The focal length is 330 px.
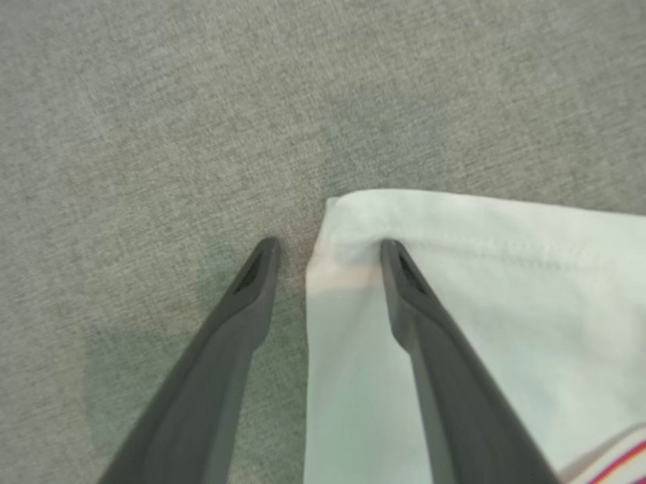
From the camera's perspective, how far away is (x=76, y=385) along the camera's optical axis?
104 mm

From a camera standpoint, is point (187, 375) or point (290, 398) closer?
point (187, 375)

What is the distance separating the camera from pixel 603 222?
9.7cm

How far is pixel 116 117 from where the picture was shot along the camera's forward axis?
0.318 feet

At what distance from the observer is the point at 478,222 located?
0.324 feet

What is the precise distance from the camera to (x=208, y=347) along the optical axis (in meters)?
0.067

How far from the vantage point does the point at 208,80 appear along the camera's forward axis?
0.096 meters

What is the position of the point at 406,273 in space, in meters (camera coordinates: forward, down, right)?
(0.091, 0.009, 0.023)

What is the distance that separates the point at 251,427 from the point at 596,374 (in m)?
0.109

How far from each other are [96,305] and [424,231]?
10.4 centimetres

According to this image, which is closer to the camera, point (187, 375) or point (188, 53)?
point (187, 375)

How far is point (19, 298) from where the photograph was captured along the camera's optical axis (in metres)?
0.101

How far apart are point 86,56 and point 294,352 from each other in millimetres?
112

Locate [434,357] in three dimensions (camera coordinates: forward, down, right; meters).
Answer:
(0.070, 0.024, 0.024)

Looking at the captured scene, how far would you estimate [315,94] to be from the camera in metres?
0.096

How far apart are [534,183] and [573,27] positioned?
0.160 feet

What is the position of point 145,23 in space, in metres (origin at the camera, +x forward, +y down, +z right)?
(0.096, -0.067, -0.054)

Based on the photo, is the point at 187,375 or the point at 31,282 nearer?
the point at 187,375

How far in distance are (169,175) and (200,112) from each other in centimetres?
2.1

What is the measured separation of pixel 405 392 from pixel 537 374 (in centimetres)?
4.1

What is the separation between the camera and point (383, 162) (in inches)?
3.82
